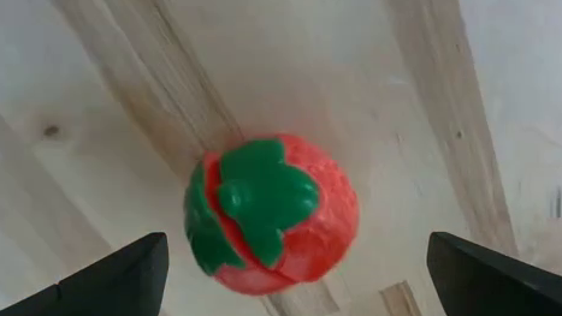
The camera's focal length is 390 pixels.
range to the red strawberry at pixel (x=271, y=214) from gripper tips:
23mm
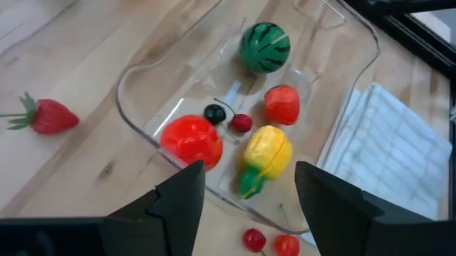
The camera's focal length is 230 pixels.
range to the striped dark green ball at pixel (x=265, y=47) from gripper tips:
206mm
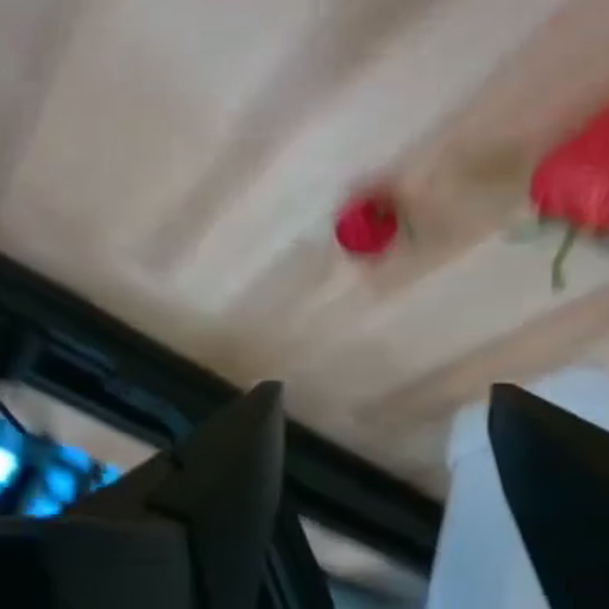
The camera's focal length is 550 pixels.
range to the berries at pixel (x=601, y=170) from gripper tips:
88mm
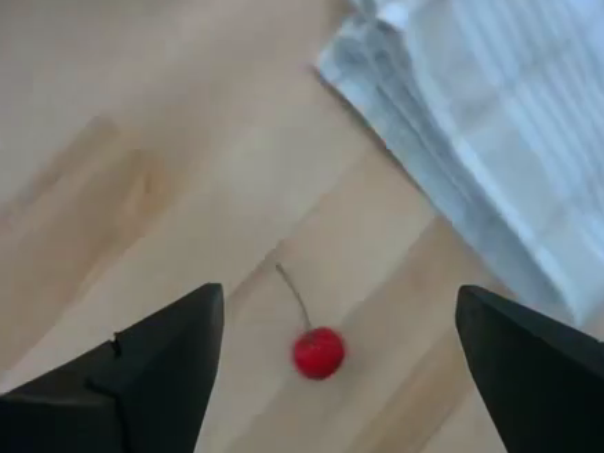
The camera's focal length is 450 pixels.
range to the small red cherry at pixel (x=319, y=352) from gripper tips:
103mm
